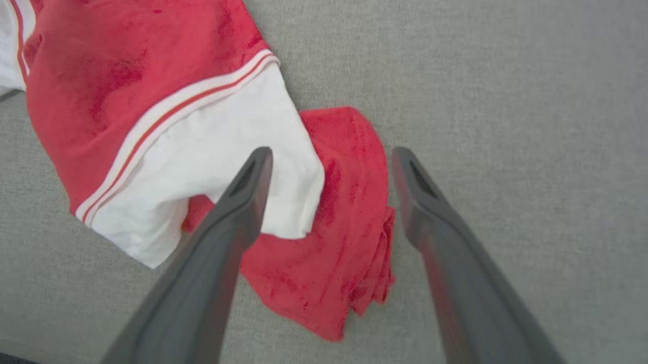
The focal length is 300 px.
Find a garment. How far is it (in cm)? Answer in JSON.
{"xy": [136, 73], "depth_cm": 20.5}
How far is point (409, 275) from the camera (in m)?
0.174
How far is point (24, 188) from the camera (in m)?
0.214
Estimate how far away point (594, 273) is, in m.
0.159
